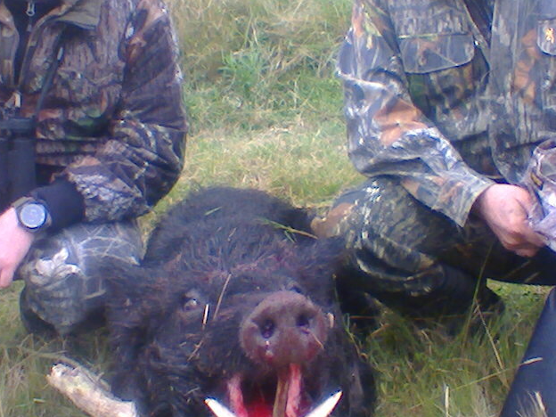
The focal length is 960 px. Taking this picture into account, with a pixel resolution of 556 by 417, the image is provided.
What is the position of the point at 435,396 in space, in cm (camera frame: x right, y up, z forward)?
(51, -61, 310)

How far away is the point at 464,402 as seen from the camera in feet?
9.96

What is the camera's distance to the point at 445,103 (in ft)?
11.1

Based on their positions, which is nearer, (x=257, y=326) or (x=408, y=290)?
(x=257, y=326)

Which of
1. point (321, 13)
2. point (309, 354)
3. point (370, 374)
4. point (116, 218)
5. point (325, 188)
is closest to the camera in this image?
point (309, 354)

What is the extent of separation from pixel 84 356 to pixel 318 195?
1644 mm

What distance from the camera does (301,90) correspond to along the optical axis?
20.7 ft

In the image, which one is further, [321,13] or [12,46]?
[321,13]

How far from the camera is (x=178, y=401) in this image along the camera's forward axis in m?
2.45

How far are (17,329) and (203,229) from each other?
1.07 metres

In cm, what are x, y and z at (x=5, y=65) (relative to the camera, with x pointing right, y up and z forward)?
(-98, 51, 343)

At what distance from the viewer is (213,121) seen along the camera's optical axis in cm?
612

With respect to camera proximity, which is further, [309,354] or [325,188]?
[325,188]

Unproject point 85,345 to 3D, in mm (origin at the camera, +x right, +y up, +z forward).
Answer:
(-749, -530, 3726)

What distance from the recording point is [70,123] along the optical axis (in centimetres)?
358

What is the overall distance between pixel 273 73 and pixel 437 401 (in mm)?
3668

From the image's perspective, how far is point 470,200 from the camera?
9.64 feet

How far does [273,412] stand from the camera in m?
2.31

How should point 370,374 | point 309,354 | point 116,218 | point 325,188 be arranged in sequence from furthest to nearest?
1. point 325,188
2. point 116,218
3. point 370,374
4. point 309,354

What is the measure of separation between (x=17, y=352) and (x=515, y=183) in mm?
1964

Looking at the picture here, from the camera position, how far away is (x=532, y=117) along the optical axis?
3225 mm

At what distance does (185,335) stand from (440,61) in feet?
4.60

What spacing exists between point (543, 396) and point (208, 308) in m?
0.97
